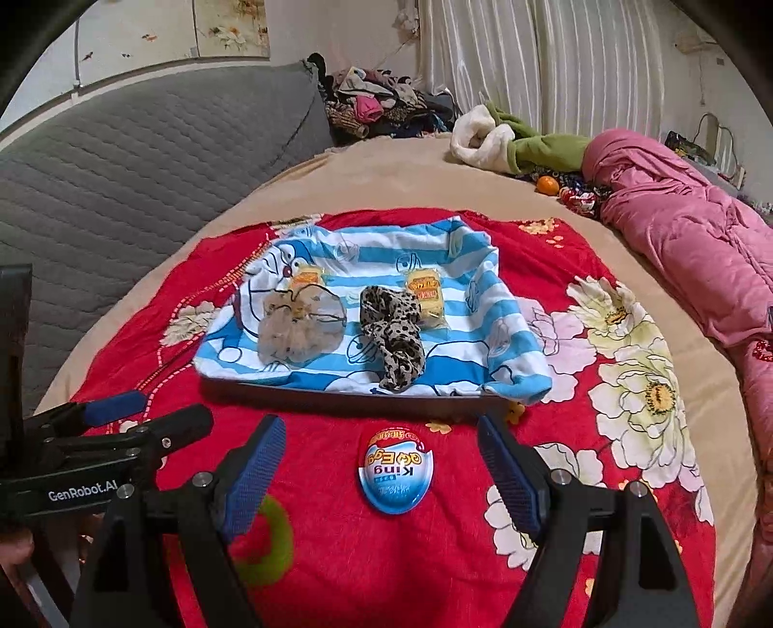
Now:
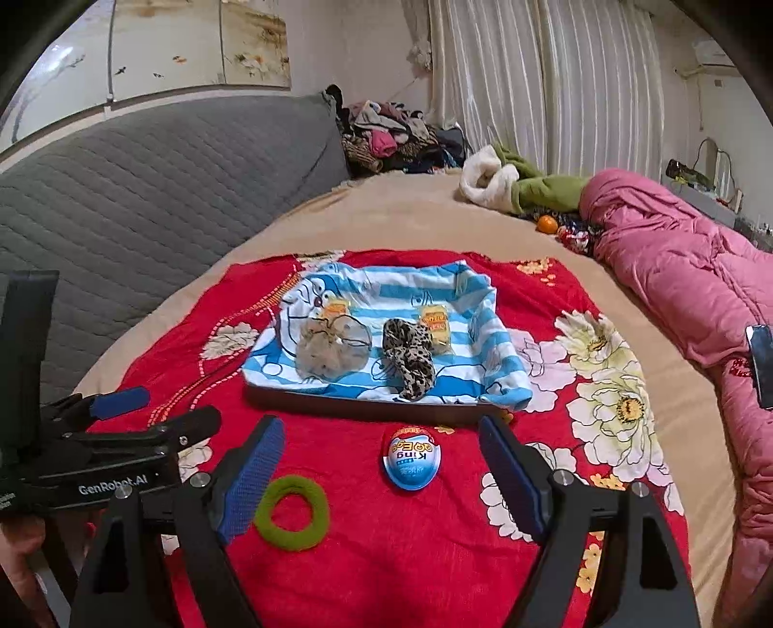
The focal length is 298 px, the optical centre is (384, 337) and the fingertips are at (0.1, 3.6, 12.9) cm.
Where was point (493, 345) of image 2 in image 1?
[498, 316]
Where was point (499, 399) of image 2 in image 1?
[510, 390]
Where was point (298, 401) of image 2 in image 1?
[256, 394]
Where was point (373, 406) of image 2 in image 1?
[346, 401]
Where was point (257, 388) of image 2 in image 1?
[208, 379]
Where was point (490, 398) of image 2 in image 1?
[498, 388]
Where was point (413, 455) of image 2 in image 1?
[396, 470]
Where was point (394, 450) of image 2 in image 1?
[371, 463]
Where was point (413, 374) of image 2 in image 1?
[396, 357]
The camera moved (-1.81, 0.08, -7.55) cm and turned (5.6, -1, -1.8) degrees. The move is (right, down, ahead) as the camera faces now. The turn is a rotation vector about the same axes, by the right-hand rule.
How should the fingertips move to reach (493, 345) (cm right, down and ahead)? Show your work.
Match in image 1: (498, 316)
Lens distortion: small
With the camera's turn undone = (498, 316) rotated by (-5.6, 1, 1.8) degrees = (504, 349)
Disparity in x = 504 - 493 = 11 px
Pixels from centre = 504 - 384 = 120 px
Depth = (focal length * move right - pixels from centre * move ahead) / disparity = (298 * (-1.81) - 120 * (-7.55)) / 11 = (-539.38 - (-906)) / 11 = 366.62 / 11 = 33.3 cm
Right of the camera ~ 12.8 cm
Down from the camera ~ 0.9 cm
Offset = (right, down, depth) - fingertips = (12.8, 0.9, 33.3) - (0.1, 3.6, 12.9) = (12.7, -2.7, 20.4) cm
Would the fingertips close on that exact spot? no
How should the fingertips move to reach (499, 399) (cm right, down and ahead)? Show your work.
Match in image 1: (510, 390)
Lens distortion: small
With the camera's turn undone = (510, 390) rotated by (-5.6, 1, 1.8) degrees = (517, 425)
Disparity in y = 425 - 399 = 26 px
Pixels from centre = 425 - 337 = 88 px
Depth = (focal length * move down - pixels from centre * move ahead) / disparity = (298 * 0.08 - 88 * (-7.55)) / 26 = (23.84 - (-664.4)) / 26 = 688.24 / 26 = 26.5 cm
Right of the camera ~ 11.1 cm
Down from the camera ~ 6.0 cm
Offset = (right, down, depth) - fingertips = (11.1, 6.0, 26.5) - (0.1, 3.6, 12.9) = (11.0, 2.4, 13.6) cm
Would the fingertips close on that exact spot? no
